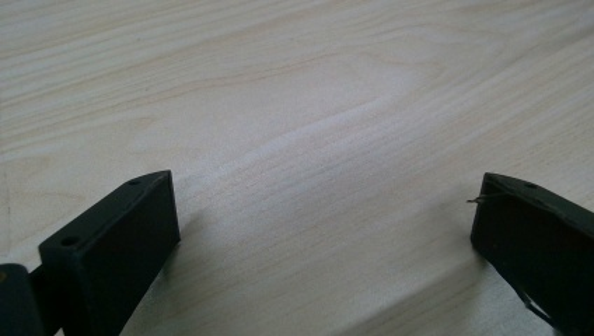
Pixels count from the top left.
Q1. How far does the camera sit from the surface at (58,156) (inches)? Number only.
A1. 4.5

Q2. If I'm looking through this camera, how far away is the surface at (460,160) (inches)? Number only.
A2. 4.4

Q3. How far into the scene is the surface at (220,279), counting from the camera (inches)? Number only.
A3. 3.8

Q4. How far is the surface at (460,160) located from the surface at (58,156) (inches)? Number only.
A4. 6.0

